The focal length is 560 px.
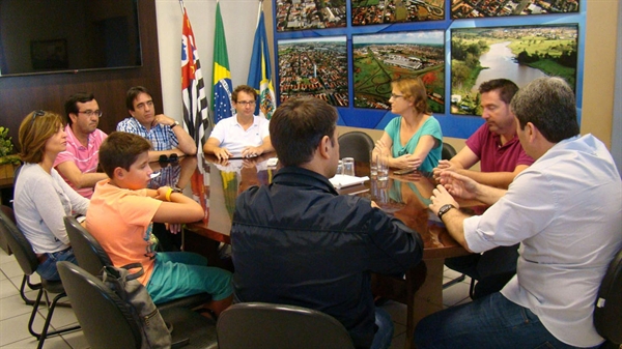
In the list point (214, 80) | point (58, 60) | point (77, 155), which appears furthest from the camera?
point (214, 80)

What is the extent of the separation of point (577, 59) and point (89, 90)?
4111 millimetres

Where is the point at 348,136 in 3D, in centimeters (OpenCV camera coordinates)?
(28, -28, 405)

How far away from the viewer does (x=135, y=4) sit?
535 cm

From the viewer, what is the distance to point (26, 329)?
125 inches

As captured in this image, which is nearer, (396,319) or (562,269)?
(562,269)

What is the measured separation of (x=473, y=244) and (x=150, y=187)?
6.06ft

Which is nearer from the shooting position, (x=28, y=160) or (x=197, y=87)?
(x=28, y=160)

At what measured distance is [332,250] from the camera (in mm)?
1491

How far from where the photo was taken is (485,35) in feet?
13.9

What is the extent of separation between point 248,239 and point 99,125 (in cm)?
415

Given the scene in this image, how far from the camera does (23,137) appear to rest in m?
2.75

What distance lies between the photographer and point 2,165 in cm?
445

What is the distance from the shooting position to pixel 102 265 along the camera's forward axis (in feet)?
6.84

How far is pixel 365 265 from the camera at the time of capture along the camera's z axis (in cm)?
154

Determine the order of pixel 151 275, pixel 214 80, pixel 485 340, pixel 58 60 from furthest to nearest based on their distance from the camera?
pixel 214 80, pixel 58 60, pixel 151 275, pixel 485 340

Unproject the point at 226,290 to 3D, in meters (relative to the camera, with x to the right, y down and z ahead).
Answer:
(-0.35, 0.49, 2.34)

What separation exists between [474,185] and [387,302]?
3.77 feet

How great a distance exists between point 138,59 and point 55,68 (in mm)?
822

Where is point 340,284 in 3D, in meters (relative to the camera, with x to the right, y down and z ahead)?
(0.08, 0.30, 1.53)

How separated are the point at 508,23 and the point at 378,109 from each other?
1.45 metres

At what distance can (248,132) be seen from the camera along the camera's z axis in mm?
4301

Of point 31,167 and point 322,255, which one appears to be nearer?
point 322,255
